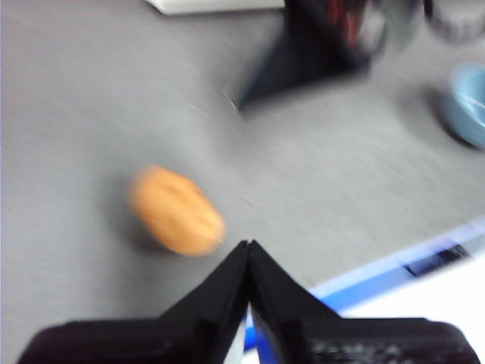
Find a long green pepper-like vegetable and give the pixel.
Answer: I can't find the long green pepper-like vegetable in this picture.
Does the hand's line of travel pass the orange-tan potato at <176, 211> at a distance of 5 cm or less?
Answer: no
